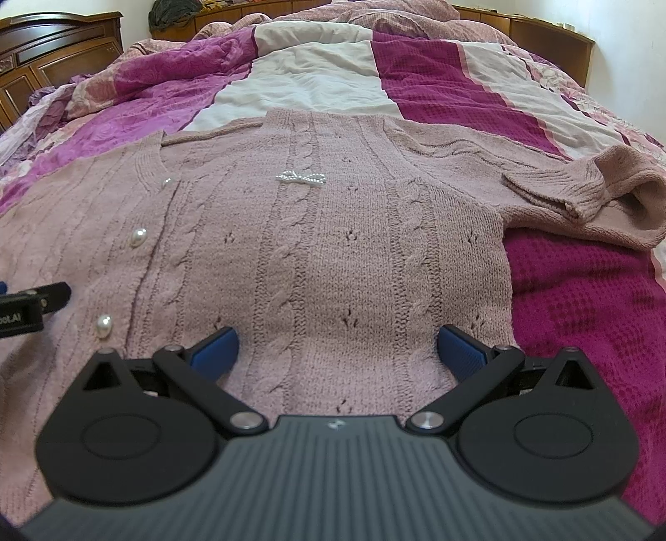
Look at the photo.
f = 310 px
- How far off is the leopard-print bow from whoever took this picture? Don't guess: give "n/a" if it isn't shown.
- n/a
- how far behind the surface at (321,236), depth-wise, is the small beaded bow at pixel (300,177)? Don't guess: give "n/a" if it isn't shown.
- 4.4 centimeters
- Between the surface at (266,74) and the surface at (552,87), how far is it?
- 66.9 centimeters
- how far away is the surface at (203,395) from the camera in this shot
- 6.1 centimeters
